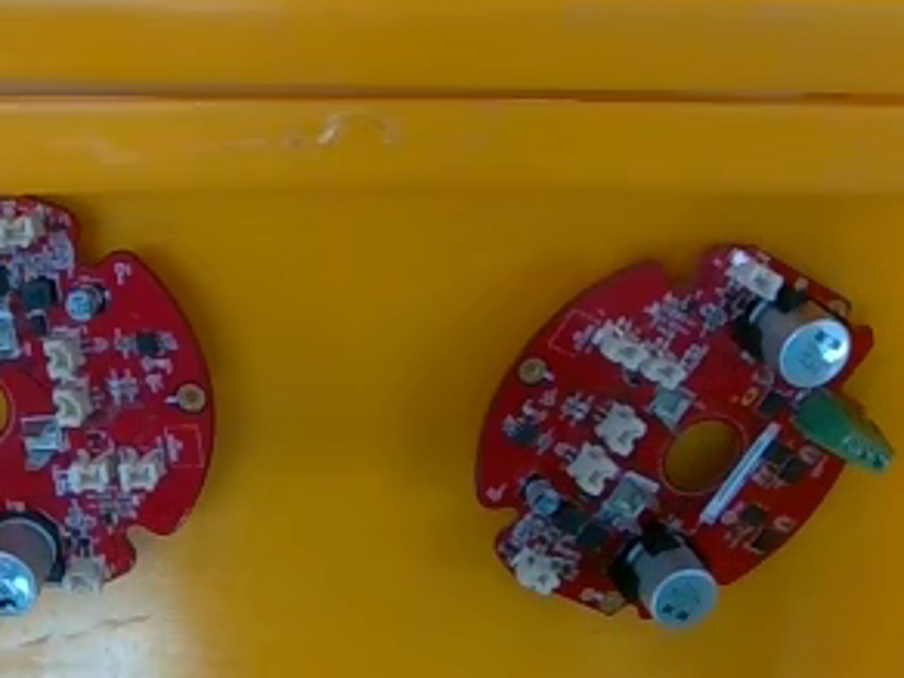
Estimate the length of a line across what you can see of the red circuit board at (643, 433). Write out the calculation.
Actual size: about 7.5 cm
Endpoints: (477, 475), (801, 394)
Apparent size = sqrt((801 - 477)^2 + (475 - 394)^2) = 334 px
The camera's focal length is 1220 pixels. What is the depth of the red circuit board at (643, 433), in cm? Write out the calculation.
Distance = focal length * actual size / apparent size = 1220 * 7.5 / 334 = 27.4 cm
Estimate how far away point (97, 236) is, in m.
0.260
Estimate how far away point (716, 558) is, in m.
0.287
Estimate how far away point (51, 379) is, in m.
0.258
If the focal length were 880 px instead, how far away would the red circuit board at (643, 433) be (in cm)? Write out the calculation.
Distance = focal length * actual size / apparent size = 880 * 7.5 / 334 = 19.8 cm
